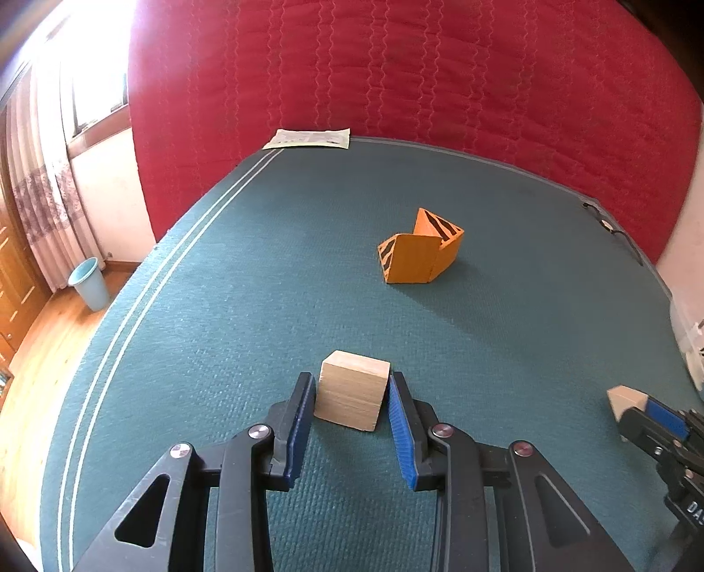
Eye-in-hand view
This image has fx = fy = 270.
the pale wooden block seen at column 352, row 393 real width: 3.0 centimetres
farther item, the pale wooden block seen at column 352, row 393 vs the teal table seen at column 220, row 308: The teal table
